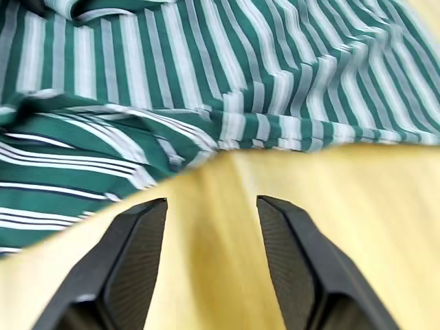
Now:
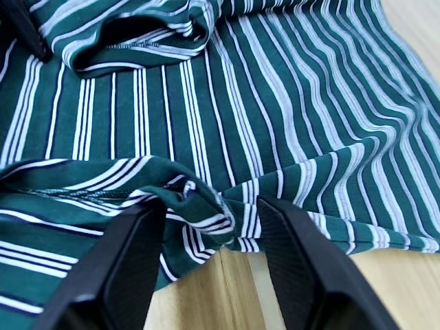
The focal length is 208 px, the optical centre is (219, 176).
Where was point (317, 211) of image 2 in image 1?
[291, 116]
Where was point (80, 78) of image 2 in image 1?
[72, 28]
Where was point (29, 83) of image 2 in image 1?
[28, 38]
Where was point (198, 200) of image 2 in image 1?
moved
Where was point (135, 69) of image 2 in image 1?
[119, 15]
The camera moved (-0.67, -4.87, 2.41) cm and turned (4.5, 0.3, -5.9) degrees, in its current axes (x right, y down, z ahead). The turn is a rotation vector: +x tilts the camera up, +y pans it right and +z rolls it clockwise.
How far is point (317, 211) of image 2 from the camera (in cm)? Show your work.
In image 1: (291, 116)
Lens distortion: small
Corrected for the turn = (291, 116) rotated by (-4.5, -0.3, 5.9) degrees = (293, 141)
Parallax in y = 141 - 211 = -70 px
Pixels from centre = 141 - 176 = -35 px
Depth = (focal length * move down - pixels from centre * move ahead) / parallax = (208 * (-4.87) - (-35) * 2.41) / (-70) = (-1012.96 - (-84.35)) / (-70) = -928.61 / (-70) = 13.3 cm
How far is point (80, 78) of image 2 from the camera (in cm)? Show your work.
In image 1: (72, 28)
Lens distortion: small
Corrected for the turn = (72, 28) rotated by (-4.5, -0.3, 5.9) degrees = (93, 38)
Parallax in y = 38 - 78 = -40 px
Pixels from centre = 38 - 176 = -138 px
Depth = (focal length * move down - pixels from centre * move ahead) / parallax = (208 * (-4.87) - (-138) * 2.41) / (-40) = (-1012.96 - (-332.58)) / (-40) = -680.38 / (-40) = 17.0 cm
